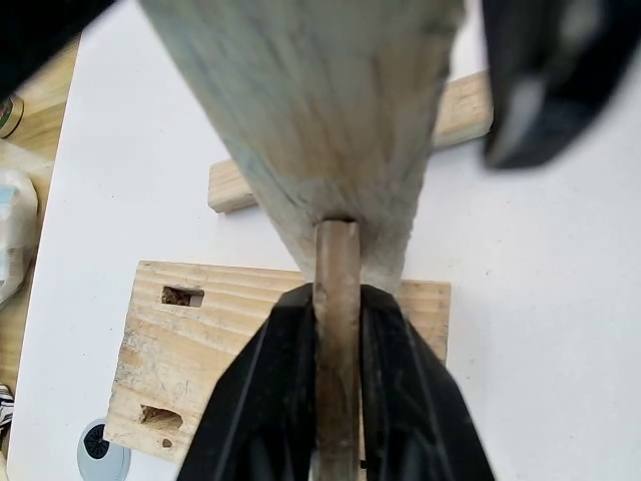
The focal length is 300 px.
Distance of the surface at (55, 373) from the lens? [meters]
About 0.248m
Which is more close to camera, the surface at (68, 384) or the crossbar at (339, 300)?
The crossbar at (339, 300)
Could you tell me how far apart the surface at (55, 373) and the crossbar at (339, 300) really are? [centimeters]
About 29.7cm
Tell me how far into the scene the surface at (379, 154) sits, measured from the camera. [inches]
About 2.6in
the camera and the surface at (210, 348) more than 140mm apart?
Yes
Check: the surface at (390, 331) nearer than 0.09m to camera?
Yes
